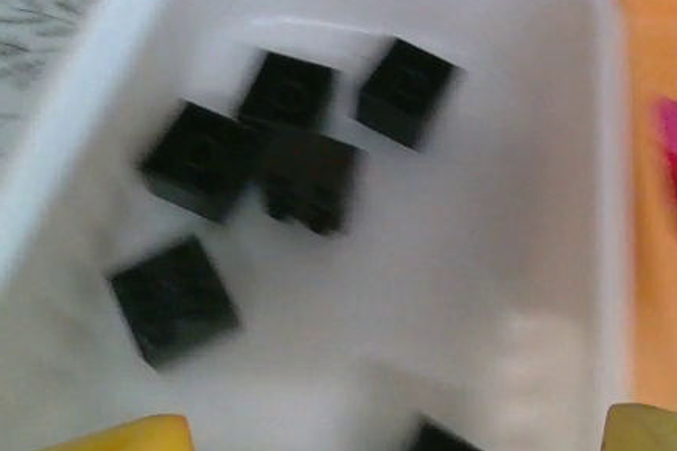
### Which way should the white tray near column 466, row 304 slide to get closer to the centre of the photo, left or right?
Left.

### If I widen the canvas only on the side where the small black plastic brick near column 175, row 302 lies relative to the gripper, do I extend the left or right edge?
Left.

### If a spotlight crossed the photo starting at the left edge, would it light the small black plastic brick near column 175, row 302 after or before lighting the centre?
Before.

